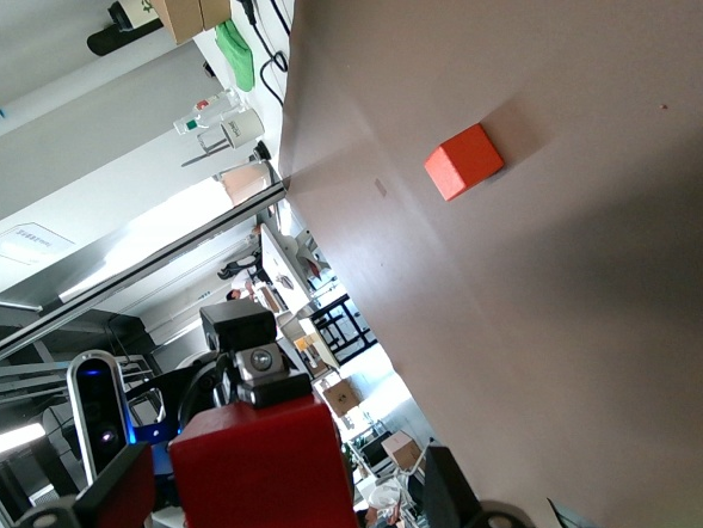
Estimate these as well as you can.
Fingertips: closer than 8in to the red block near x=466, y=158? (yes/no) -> no
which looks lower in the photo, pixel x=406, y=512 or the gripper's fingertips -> pixel x=406, y=512
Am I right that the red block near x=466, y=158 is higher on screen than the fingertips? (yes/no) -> yes
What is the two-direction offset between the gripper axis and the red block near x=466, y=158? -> 5.9in right and 6.0in up
